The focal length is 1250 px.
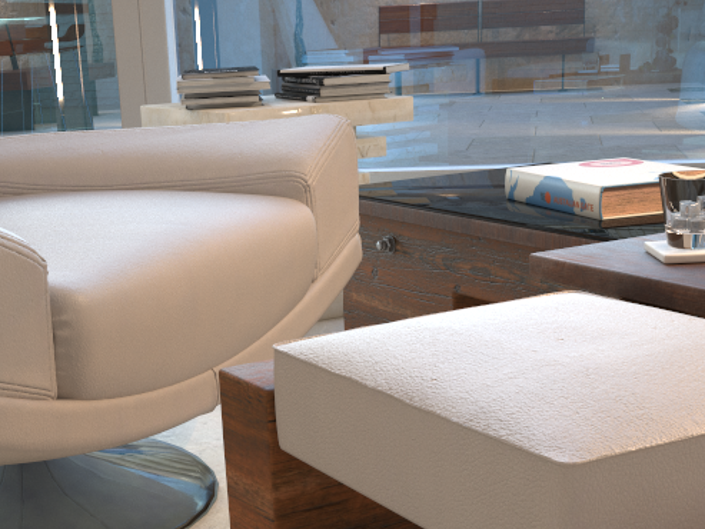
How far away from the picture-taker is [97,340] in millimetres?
1393

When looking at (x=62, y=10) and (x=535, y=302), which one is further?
(x=62, y=10)

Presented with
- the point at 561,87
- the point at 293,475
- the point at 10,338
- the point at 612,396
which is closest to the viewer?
the point at 612,396

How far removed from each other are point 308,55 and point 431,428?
3199mm

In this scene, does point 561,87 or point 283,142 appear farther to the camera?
point 561,87

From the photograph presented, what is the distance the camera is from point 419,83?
3974 mm

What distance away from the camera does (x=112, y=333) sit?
1415 mm

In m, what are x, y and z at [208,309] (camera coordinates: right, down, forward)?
(-0.19, 0.06, 1.60)

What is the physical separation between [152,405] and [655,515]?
2.71 feet

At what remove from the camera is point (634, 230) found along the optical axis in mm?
1982

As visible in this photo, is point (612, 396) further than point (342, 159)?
No

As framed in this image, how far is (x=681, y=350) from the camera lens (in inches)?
38.2

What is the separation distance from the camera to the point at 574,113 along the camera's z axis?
3923 millimetres

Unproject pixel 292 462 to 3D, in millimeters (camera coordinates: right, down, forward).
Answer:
(-56, 185, 1153)

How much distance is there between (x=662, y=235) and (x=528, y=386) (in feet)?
2.75

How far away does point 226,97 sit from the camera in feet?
9.51

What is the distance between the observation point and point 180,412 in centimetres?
158

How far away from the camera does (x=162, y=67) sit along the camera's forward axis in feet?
13.2

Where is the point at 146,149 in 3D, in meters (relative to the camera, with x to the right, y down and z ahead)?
(-0.34, -0.19, 2.06)

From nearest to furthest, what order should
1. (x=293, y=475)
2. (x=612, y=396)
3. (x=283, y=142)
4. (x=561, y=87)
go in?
(x=612, y=396) < (x=293, y=475) < (x=283, y=142) < (x=561, y=87)

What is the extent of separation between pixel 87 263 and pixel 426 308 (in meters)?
1.07

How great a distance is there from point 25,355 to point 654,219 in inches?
45.2

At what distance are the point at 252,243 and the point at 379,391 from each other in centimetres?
78
